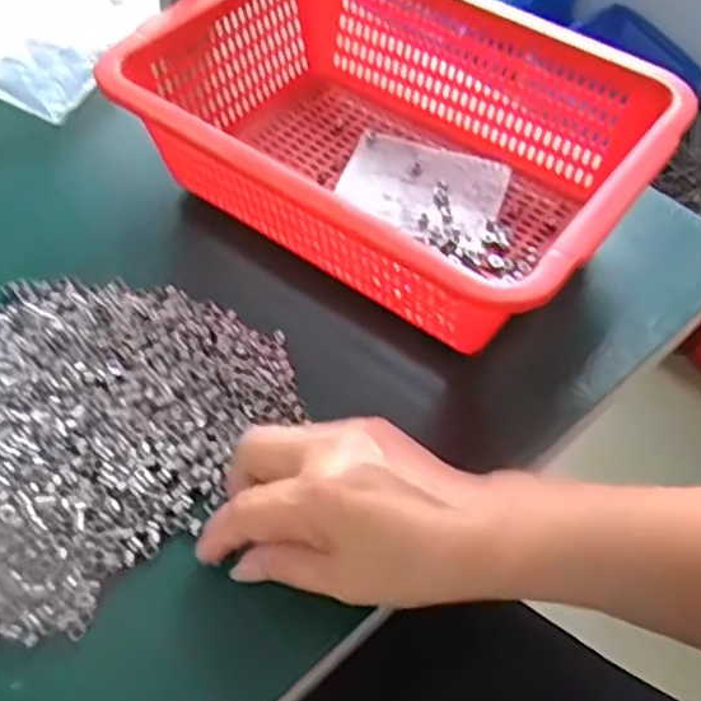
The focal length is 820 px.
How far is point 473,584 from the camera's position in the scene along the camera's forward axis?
355 millimetres

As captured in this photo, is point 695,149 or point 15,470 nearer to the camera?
point 15,470

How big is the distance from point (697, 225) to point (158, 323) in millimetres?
364

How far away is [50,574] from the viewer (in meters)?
0.39

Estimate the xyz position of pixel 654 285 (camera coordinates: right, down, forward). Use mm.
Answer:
(194, -42, 524)

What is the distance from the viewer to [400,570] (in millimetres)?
351

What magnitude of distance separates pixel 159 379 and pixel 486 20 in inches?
12.66

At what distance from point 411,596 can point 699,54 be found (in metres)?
1.97

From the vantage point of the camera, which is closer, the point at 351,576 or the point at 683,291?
the point at 351,576

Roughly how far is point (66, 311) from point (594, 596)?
32.9 centimetres

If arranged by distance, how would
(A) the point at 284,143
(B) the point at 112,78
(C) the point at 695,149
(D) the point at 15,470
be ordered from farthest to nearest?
(C) the point at 695,149, (A) the point at 284,143, (B) the point at 112,78, (D) the point at 15,470

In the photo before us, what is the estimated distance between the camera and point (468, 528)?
35.1 centimetres

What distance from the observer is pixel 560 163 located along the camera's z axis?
1.843 feet

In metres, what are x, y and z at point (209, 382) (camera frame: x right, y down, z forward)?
(-0.079, 0.018, 0.453)

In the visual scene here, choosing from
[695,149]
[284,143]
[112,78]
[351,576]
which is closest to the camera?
[351,576]

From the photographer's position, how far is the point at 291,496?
34.5 centimetres

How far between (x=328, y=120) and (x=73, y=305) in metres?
0.24

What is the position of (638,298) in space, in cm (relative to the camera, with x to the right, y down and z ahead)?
(18.2, -3.3, 51.7)

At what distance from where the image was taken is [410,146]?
0.59m

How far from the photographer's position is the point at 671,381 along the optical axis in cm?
138.7

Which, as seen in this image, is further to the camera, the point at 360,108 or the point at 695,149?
the point at 695,149

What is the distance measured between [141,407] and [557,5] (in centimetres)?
173.5

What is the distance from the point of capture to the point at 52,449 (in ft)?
1.39
